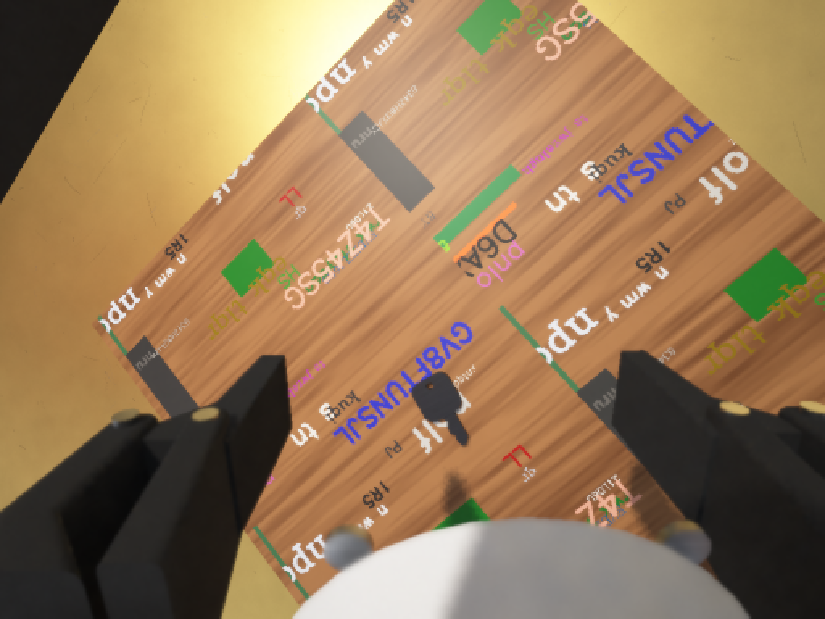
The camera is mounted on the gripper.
I'm trying to aim at the spot at pixel <737, 34> — tell me the sideways and up/down shift. [centimetres] A rough figure will do.
right 15; up 12

Up or down from the gripper's aim in the wrist cam: how far to the key (centimetres)? A rough figure will do.
down 7

Compute the distance along the gripper's forward axis from the finger tips to the key. [centimetres] A rough figure will do. Leave out the unit.
11

